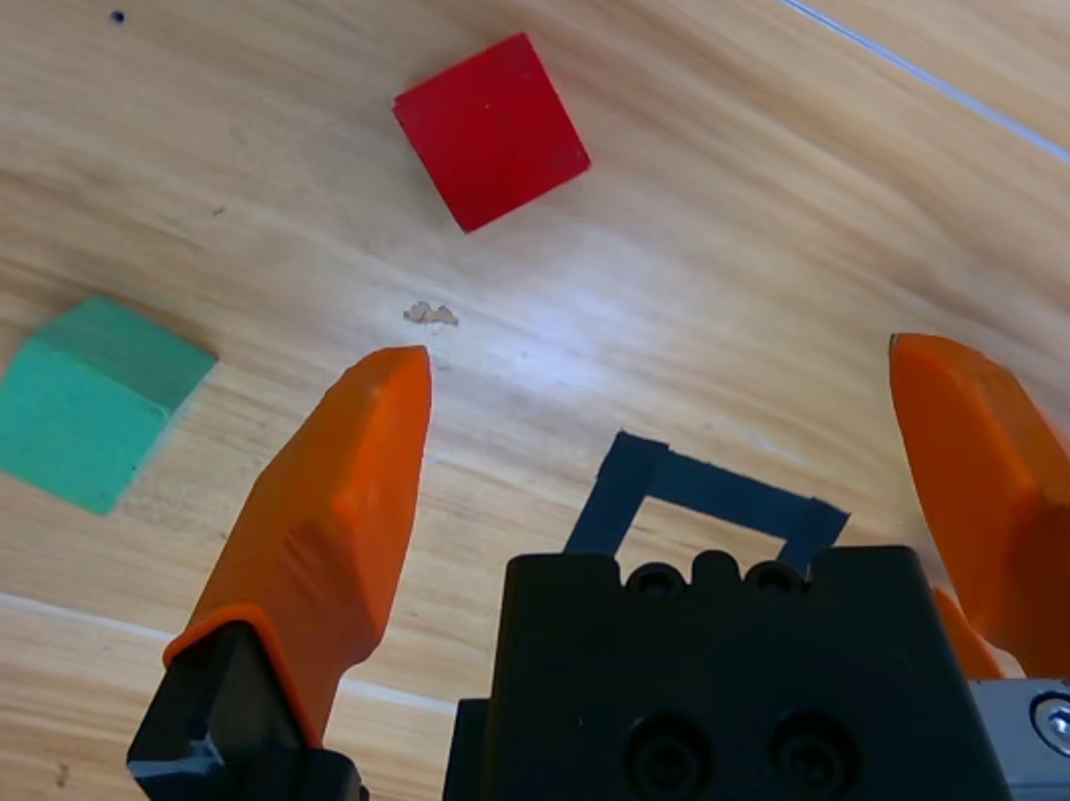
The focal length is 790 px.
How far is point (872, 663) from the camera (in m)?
0.069
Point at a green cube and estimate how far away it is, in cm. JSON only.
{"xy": [83, 400], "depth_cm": 21.0}
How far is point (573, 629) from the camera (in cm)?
7.3
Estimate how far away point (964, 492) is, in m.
0.113
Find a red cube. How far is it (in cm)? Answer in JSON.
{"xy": [488, 129], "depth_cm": 20.8}
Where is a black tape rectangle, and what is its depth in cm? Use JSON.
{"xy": [707, 492], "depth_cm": 29.8}
